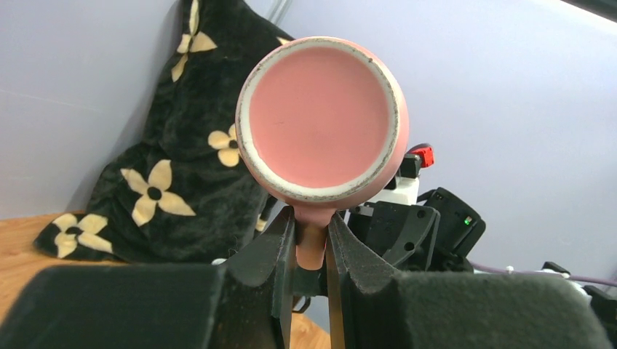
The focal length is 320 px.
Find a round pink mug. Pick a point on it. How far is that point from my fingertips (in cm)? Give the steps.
Where the fingertips would meet: at (312, 216), depth ≈ 14.9 cm
Round pink mug: at (322, 118), depth ≈ 10.6 cm
Ahead = object depth - fingertip depth = 10.6 - 14.9 = -4.3 cm
Right of the fingertips ≈ 0.4 cm
Down from the fingertips ≈ -3.8 cm
Distance = √(ahead² + right² + down²) = √((-4.3)² + 0.4² + (-3.8)²) = 5.8 cm
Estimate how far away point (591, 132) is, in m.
0.70
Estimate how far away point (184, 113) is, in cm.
64.8
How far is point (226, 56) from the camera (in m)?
0.63
